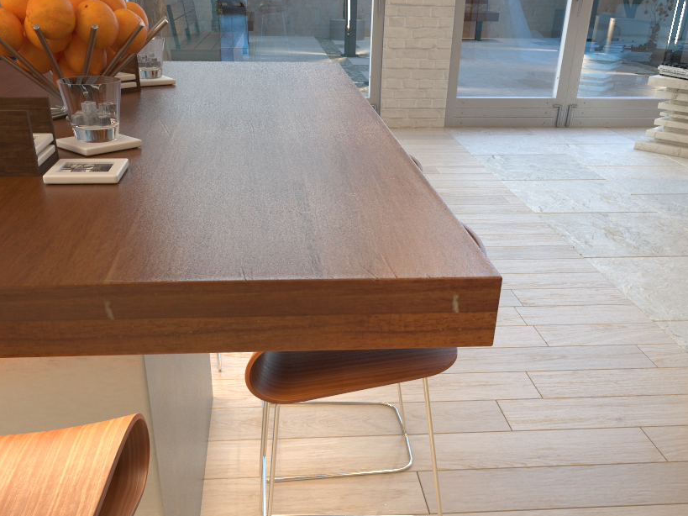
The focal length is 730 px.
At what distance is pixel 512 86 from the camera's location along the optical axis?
252 inches

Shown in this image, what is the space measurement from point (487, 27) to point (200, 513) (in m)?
5.33

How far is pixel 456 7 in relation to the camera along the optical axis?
610cm

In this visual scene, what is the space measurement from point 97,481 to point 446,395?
1634 mm

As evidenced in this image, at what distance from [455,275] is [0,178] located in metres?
0.64

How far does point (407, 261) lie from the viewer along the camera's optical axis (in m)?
0.73

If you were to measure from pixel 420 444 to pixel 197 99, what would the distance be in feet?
3.51

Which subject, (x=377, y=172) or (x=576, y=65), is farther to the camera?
(x=576, y=65)

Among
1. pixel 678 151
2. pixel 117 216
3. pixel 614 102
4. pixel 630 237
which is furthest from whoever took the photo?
pixel 614 102

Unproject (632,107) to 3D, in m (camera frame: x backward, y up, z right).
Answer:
(-6.51, 1.22, 2.41)

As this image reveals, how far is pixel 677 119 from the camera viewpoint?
18.5 ft

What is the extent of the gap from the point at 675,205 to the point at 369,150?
3665mm

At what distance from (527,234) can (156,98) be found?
2.56m

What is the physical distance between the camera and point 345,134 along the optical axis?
1.30 meters

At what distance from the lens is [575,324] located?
2.79 meters

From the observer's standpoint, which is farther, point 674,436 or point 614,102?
point 614,102

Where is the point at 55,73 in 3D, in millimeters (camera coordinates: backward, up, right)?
(-1375, 321, -513)

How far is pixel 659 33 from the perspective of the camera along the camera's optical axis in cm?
638

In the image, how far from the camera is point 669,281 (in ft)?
10.6

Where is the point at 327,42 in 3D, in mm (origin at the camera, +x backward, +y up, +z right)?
(-6144, 1649, -135)

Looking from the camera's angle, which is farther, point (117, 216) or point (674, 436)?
point (674, 436)

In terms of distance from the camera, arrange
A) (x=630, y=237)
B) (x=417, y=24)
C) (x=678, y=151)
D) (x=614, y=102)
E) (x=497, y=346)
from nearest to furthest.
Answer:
(x=497, y=346), (x=630, y=237), (x=678, y=151), (x=417, y=24), (x=614, y=102)

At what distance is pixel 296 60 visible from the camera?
617 cm
